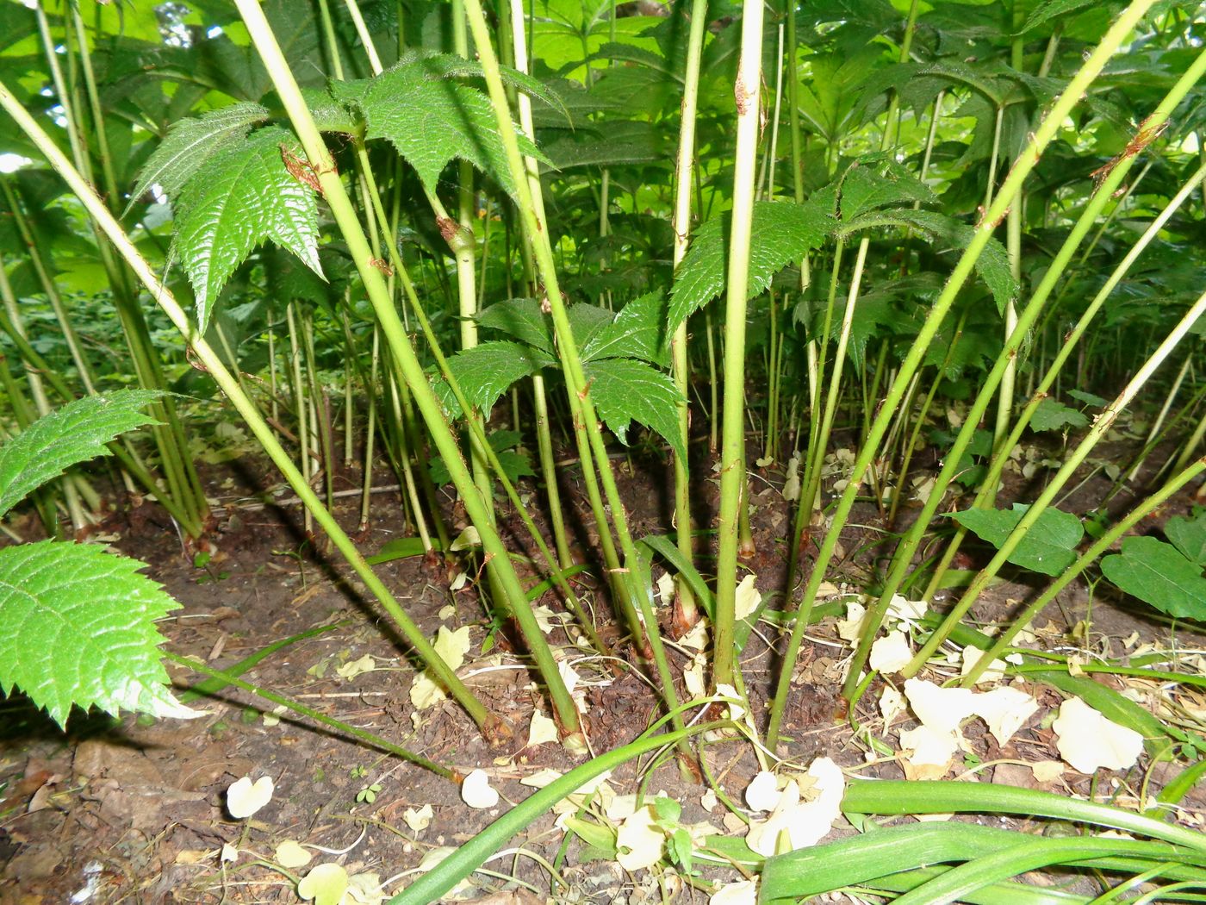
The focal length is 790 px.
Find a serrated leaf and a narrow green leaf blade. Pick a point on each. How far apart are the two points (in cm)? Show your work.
Serrated leaf: pixel (433, 120), depth ≈ 35.8 cm
Narrow green leaf blade: pixel (243, 214), depth ≈ 34.7 cm
Difference across the image ≈ 9.4 cm
Depth difference = 35.8 - 34.7 = 1.1 cm
Total distance = √(difference across the image² + depth difference²) = √(9.4² + 1.1²) = 9.5 cm
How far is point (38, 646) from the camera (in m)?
0.33
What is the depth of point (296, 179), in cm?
35.2
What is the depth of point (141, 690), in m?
0.32
